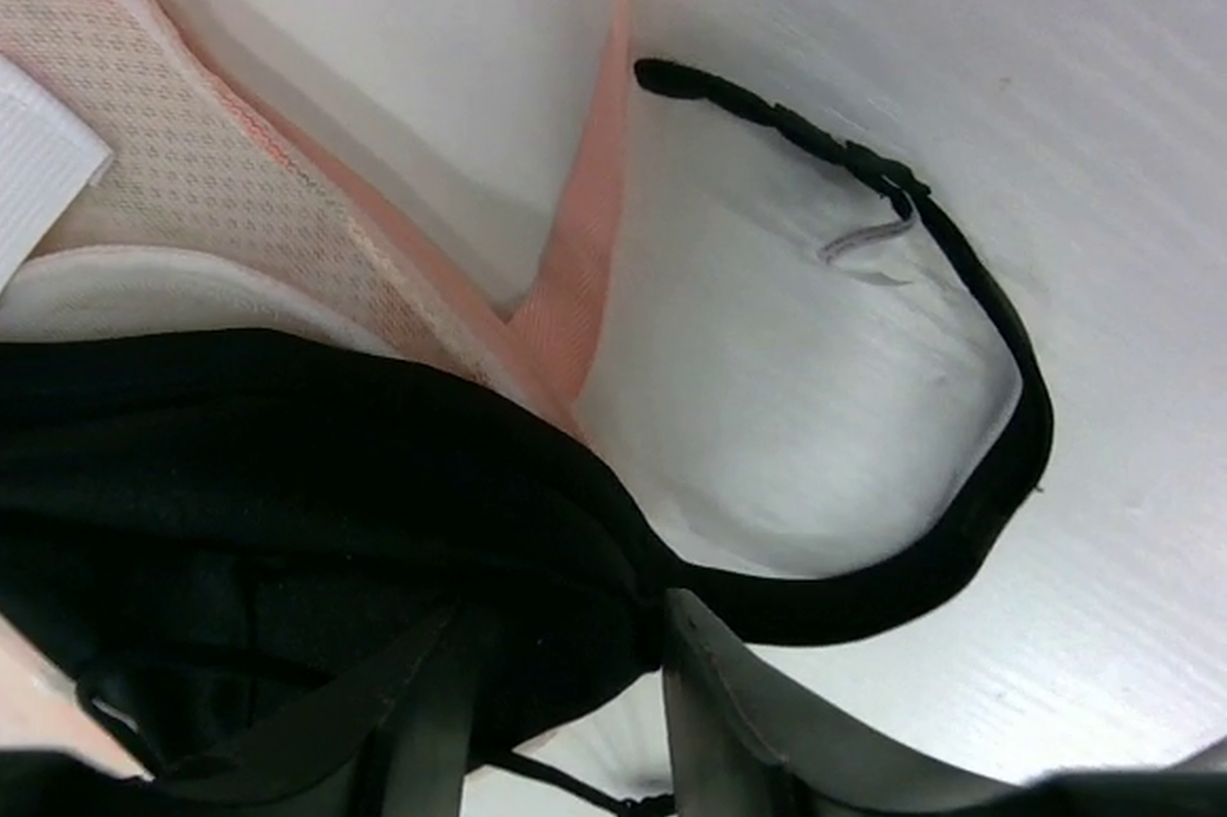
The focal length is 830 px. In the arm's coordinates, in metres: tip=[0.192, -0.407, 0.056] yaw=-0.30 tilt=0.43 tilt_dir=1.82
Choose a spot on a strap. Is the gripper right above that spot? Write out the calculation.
Strap: pixel (7, 159)
Spot straight below the gripper: (569, 598)
Offset right in the image ~ -0.105 m
Offset up in the image ~ 0.073 m
Image right, in the arm's axes = (cos(yaw), sin(yaw)) = (cos(-0.30), sin(-0.30)) = (0.955, -0.296)
Image up, in the arm's axes = (-sin(yaw), cos(yaw)) = (0.296, 0.955)
Move = offset right * image right + offset up * image up = -0.105 * (0.955, -0.296) + 0.073 * (0.296, 0.955) = (-0.079, 0.101) m
Target = tip + move = (0.192, -0.407) + (-0.079, 0.101) = (0.113, -0.306) m
Length of the move = sqrt((-0.079)**2 + 0.101**2) = 0.128 m
Lined up (within 0.02 m)? 0.128 >= 0.02, so no
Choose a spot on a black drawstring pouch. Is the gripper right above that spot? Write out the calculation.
Black drawstring pouch: pixel (214, 515)
Spot straight below the gripper: (569, 598)
Offset right in the image ~ -0.057 m
Offset up in the image ~ 0.020 m
Image right, in the arm's axes = (cos(yaw), sin(yaw)) = (cos(-0.30), sin(-0.30)) = (0.955, -0.296)
Image up, in the arm's axes = (-sin(yaw), cos(yaw)) = (0.296, 0.955)
Move = offset right * image right + offset up * image up = -0.057 * (0.955, -0.296) + 0.020 * (0.296, 0.955) = (-0.049, 0.036) m
Target = tip + move = (0.192, -0.407) + (-0.049, 0.036) = (0.143, -0.371) m
Length of the move = sqrt((-0.049)**2 + 0.036**2) = 0.061 m
Lined up (within 0.02 m)? 0.061 >= 0.02, so no
